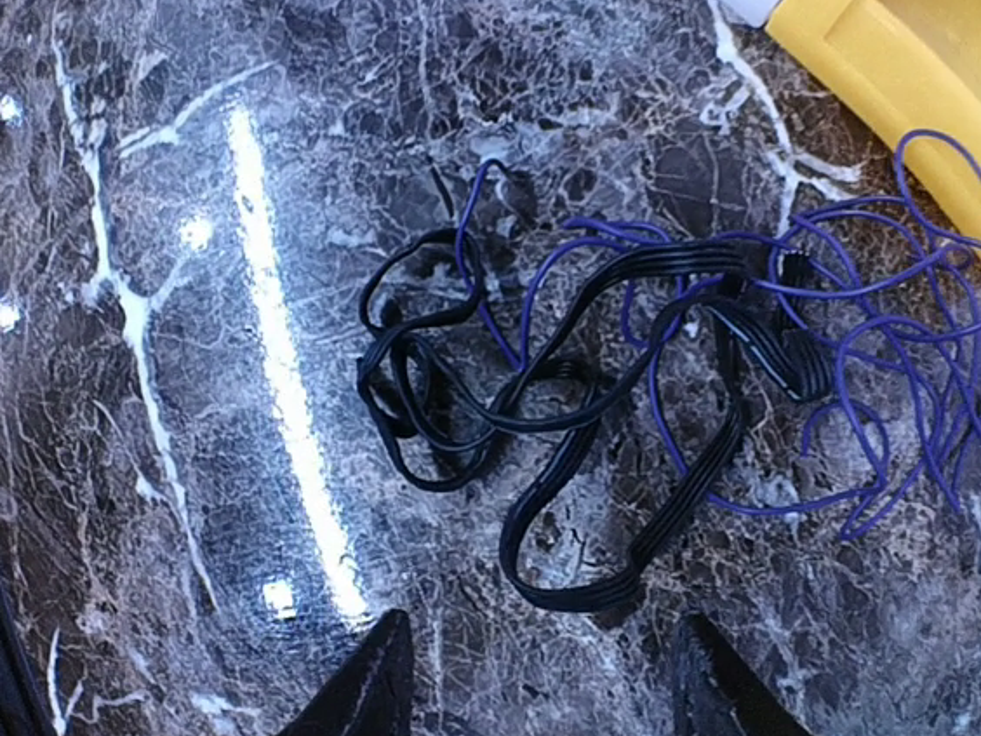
Relative to where the gripper currently aims, the yellow bin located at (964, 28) lies 16cm to the right and 12cm up.
The forward distance from the fingertips along the gripper's axis to the yellow bin is 14cm.
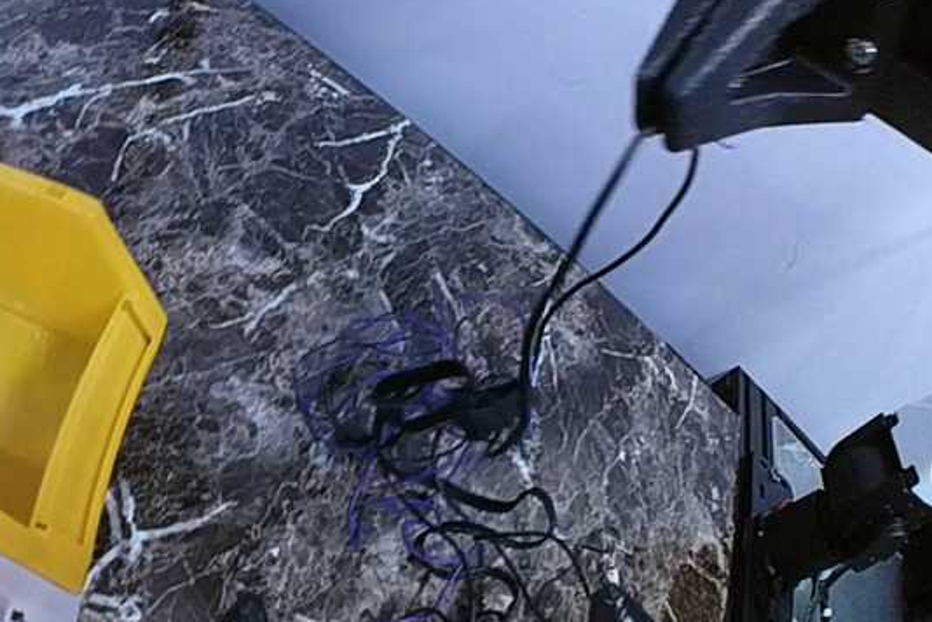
The forward distance from the fingertips along the gripper's axis to the yellow bin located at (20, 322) is 14cm.
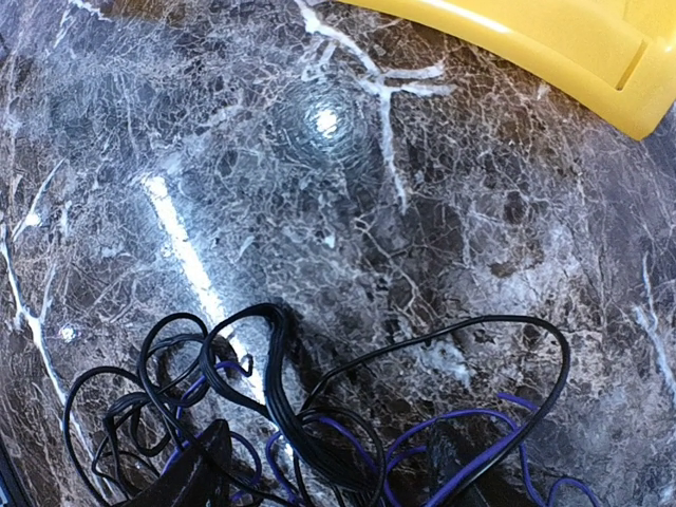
The forward distance from the fingertips along the gripper's axis to the yellow bin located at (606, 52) is 2cm.
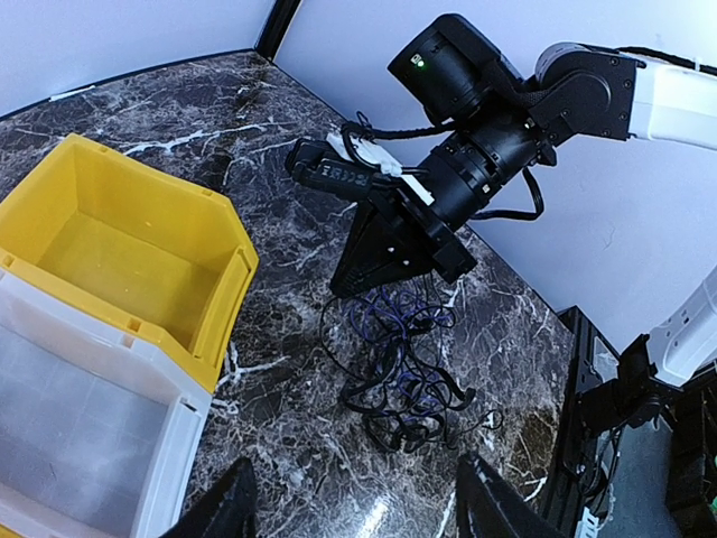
The forward distance from the fingertips along the gripper's axis to the yellow bin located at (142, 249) is 21cm.
